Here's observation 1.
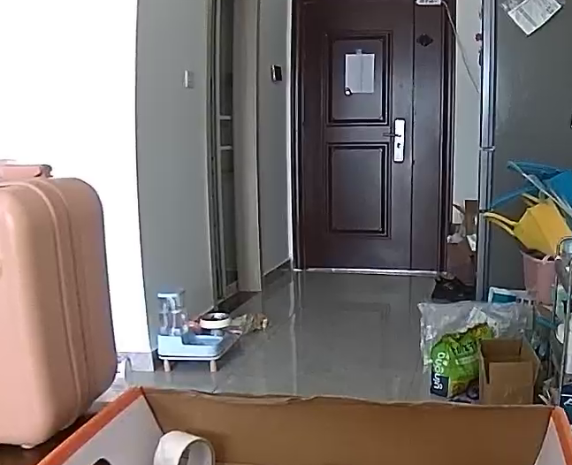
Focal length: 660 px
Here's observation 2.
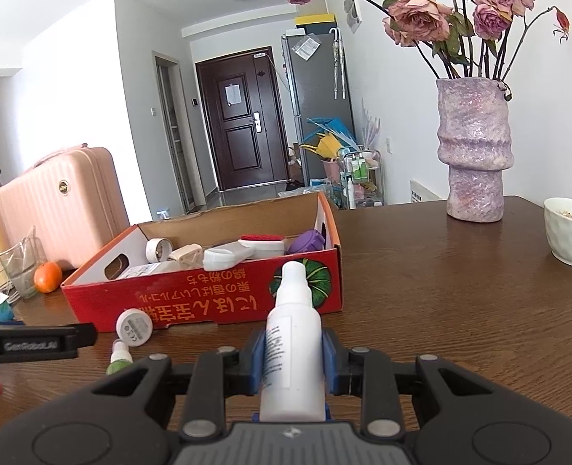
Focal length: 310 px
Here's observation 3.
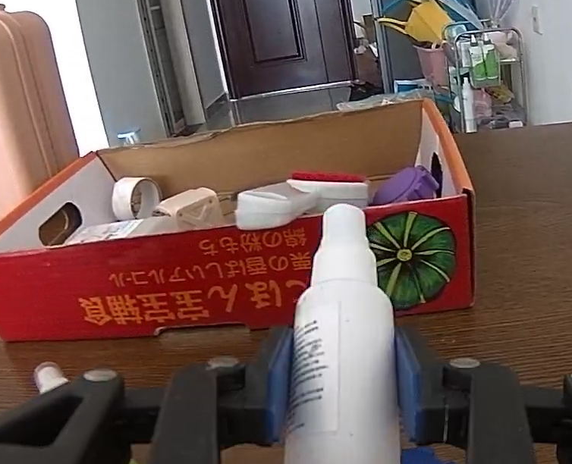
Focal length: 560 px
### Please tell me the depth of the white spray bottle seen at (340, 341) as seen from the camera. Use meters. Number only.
0.13

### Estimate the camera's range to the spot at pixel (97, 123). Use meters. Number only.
2.86

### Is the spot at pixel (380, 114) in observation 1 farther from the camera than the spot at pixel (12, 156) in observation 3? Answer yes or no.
Yes

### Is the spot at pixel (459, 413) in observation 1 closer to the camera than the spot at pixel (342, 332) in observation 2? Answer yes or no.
No

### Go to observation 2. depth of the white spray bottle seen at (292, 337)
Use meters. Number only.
0.12

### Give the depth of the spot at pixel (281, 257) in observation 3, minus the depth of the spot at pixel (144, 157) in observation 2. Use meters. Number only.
-2.47

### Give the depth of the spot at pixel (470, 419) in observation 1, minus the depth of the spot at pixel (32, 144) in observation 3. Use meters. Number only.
-0.13

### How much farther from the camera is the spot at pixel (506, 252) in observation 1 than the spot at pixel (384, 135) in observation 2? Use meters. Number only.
1.06

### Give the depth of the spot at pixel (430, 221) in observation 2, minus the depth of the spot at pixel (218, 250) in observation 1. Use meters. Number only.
-3.38

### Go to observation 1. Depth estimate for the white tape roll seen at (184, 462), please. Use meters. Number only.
0.46

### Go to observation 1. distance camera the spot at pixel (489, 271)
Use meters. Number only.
2.98

